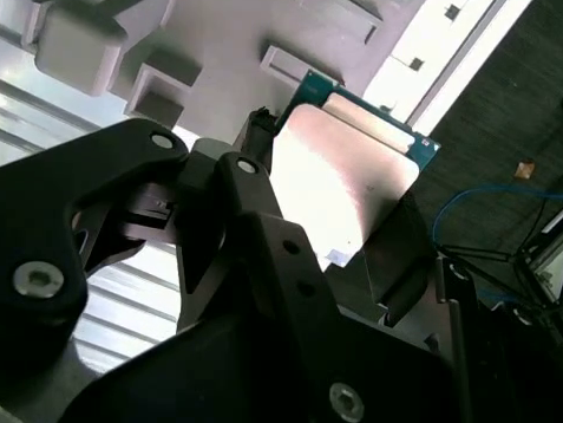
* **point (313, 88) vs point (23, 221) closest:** Point (23, 221).
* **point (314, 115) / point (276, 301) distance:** 3 in.
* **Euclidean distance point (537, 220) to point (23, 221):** 60 in.
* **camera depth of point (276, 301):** 3 in.
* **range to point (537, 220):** 54 in.
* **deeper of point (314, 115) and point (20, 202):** Point (314, 115).
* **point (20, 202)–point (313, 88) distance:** 4 in.
